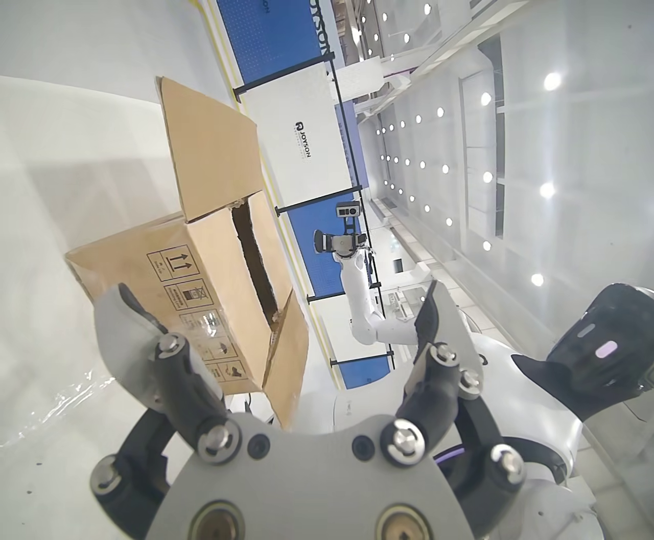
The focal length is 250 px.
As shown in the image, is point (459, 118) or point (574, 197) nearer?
point (574, 197)

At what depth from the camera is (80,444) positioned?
0.23 metres

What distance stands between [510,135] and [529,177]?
0.80m

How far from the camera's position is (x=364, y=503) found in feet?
0.15

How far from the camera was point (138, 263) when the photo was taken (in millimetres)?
252

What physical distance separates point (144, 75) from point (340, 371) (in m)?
4.16

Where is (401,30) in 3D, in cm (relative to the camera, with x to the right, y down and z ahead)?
(194.1, -532.1, 497.9)

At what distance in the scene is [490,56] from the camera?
3.82 m

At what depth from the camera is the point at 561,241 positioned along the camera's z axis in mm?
3602

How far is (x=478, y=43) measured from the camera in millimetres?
3926

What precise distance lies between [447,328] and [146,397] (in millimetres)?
112

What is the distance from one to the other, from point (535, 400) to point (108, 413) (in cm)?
65.2

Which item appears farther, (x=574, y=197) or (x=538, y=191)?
(x=538, y=191)

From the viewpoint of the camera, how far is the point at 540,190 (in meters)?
3.71

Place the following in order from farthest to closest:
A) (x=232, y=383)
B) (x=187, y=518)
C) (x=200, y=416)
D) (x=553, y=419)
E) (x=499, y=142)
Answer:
(x=499, y=142) > (x=553, y=419) > (x=232, y=383) > (x=200, y=416) > (x=187, y=518)

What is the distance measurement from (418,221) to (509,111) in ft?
11.68

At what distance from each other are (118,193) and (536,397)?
768 millimetres

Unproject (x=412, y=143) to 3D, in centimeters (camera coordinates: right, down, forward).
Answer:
(283.1, -368.7, 678.7)

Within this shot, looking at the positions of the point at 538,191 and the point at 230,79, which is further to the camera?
the point at 538,191

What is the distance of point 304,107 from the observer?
8.688 ft

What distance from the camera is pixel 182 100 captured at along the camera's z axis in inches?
8.28

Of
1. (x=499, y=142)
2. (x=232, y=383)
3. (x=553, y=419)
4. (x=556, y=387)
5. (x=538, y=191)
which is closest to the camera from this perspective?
(x=232, y=383)

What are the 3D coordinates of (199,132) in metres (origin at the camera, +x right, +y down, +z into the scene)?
(-0.115, -0.145, 0.243)
